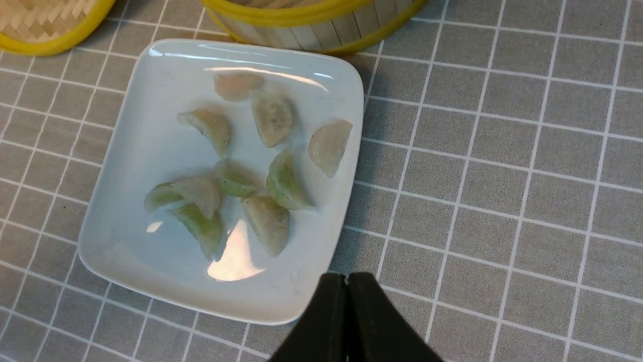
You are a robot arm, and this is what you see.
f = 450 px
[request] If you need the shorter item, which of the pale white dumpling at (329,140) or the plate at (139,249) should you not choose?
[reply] the plate
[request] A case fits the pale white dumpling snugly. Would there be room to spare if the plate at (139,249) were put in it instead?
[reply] no
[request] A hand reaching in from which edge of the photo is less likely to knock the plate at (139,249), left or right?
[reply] right
